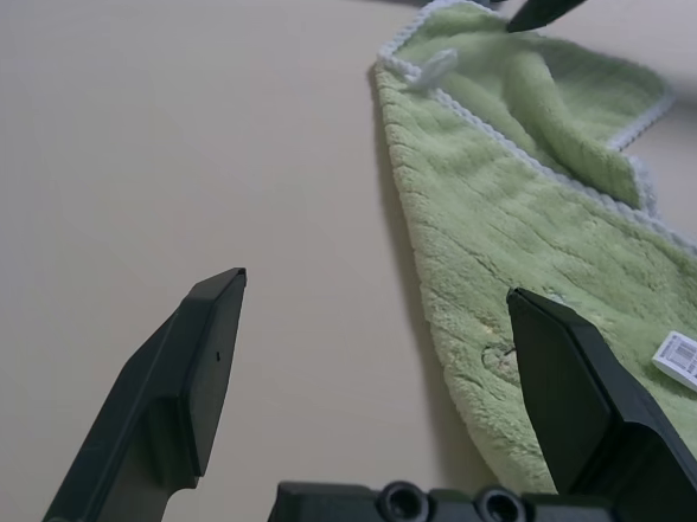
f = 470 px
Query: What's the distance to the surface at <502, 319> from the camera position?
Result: 0.224 m.
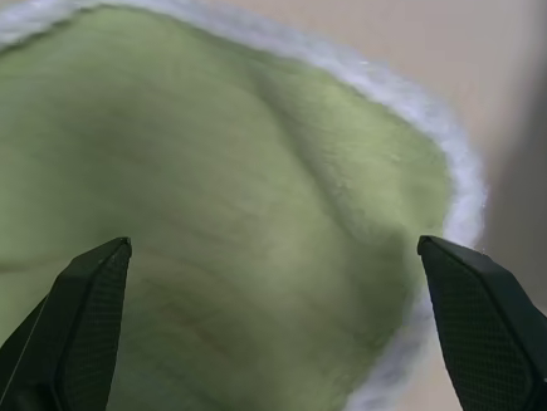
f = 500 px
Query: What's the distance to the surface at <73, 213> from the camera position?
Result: 0.168 m.
